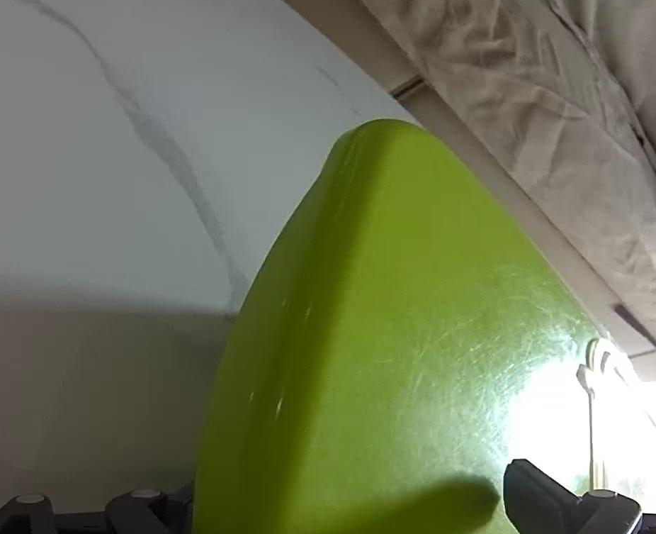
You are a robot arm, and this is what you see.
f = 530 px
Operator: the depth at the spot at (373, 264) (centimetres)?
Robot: Approximately 14.0 centimetres.
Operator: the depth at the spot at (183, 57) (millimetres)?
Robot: Approximately 323 millimetres.
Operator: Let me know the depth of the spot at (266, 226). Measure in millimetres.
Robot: Approximately 325 millimetres.
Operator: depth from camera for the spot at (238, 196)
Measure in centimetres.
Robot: Approximately 31.8 centimetres.
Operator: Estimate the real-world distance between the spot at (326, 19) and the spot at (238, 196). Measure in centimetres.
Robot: Approximately 61.2 centimetres.
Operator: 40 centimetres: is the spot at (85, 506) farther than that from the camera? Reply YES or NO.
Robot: NO.
